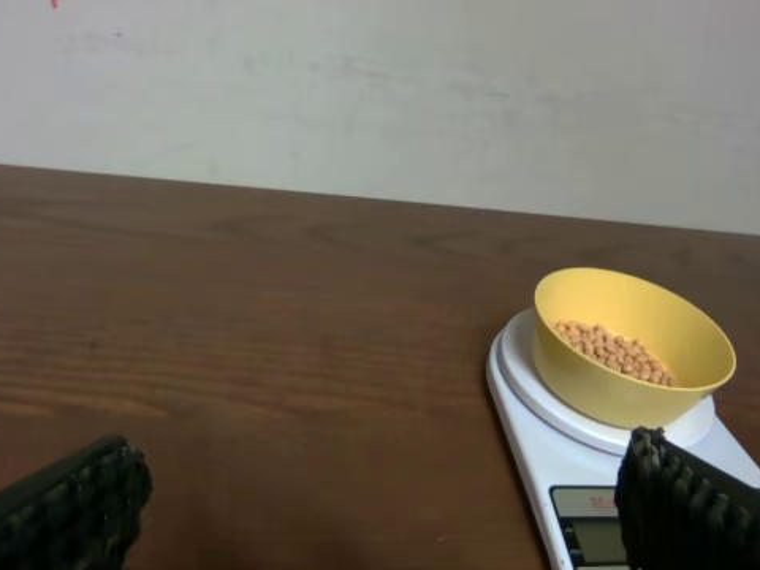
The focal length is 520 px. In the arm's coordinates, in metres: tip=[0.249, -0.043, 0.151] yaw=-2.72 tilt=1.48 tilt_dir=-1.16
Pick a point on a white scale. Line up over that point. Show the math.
White scale: at (529, 415)
Going straight down, the gripper lands: below the image
Offset right in the image ≈ 0.110 m
Offset up in the image ≈ 0.163 m
Image right, in the arm's axes = (cos(yaw), sin(yaw)) = (cos(-2.72), sin(-2.72)) = (-0.912, -0.409)
Image up, in the arm's axes = (-sin(yaw), cos(yaw)) = (0.409, -0.912)
Move = offset right × image right + offset up × image up = 0.110 × (-0.912, -0.409) + 0.163 × (0.409, -0.912) = (-0.034, -0.194) m
New position = tip + move = (0.249, -0.043) + (-0.034, -0.194) = (0.215, -0.237) m
Distance to move = √((-0.034)² + (-0.194)²) = 0.197 m
Lined up before moving (within 0.02 m)? 0.197 ≥ 0.02, so no
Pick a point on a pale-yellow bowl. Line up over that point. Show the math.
Pale-yellow bowl: at (621, 395)
Going straight down, the gripper lands: below the image
Offset right in the image ≈ 0.142 m
Offset up in the image ≈ 0.140 m
Image right, in the arm's axes = (cos(yaw), sin(yaw)) = (cos(-2.72), sin(-2.72)) = (-0.912, -0.409)
Image up, in the arm's axes = (-sin(yaw), cos(yaw)) = (0.409, -0.912)
Move = offset right × image right + offset up × image up = 0.142 × (-0.912, -0.409) + 0.140 × (0.409, -0.912) = (-0.072, -0.186) m
New position = tip + move = (0.249, -0.043) + (-0.072, -0.186) = (0.177, -0.229) m
Distance to move = √((-0.072)² + (-0.186)²) = 0.199 m
Lined up before moving (within 0.02 m)? 0.199 ≥ 0.02, so no
